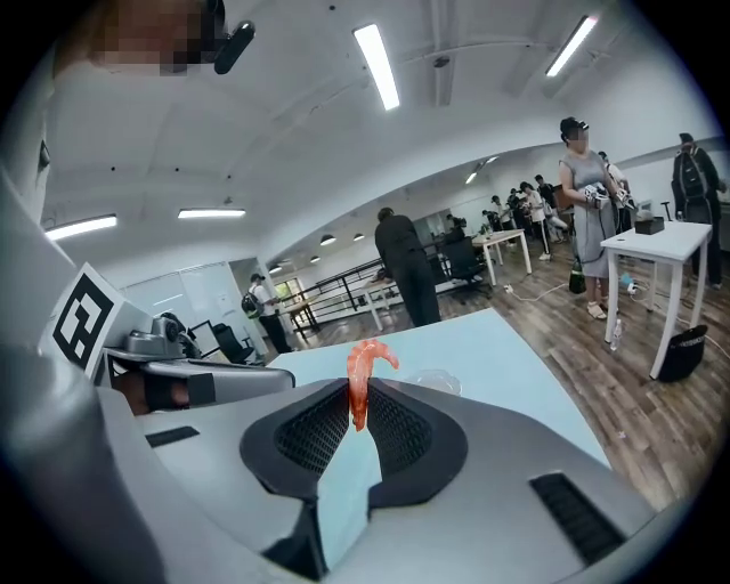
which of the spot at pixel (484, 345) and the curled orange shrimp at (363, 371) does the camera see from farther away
Looks like the spot at pixel (484, 345).
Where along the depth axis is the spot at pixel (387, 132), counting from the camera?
The camera is 2.41 meters from the spot at pixel (387, 132).
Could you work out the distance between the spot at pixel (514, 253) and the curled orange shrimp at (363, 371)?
Best guess: 4.94 meters.
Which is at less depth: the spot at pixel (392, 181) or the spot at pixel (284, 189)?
The spot at pixel (392, 181), it seems.
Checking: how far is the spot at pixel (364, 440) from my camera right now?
The spot at pixel (364, 440) sits about 0.30 meters away.
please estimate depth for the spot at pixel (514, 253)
Approximately 3.30 meters.
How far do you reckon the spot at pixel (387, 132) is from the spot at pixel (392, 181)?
0.94 meters
